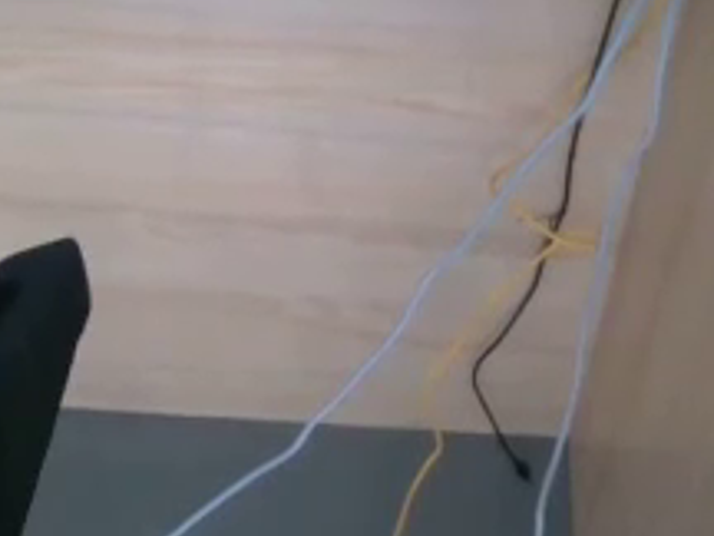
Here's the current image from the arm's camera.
In camera coordinates, the surface at 556,183 has a depth of 98.3 centimeters.
The surface at 685,157 and the surface at 219,256 are 47.4 centimeters apart.
Relative to the camera, the surface at 305,140 sits at a depth of 99.2 centimeters.
Between the surface at 252,124 and the surface at 685,157, the one that lies farther from the camera is the surface at 252,124.
By my estimate, the surface at 47,71 is 97.1 centimeters from the camera.
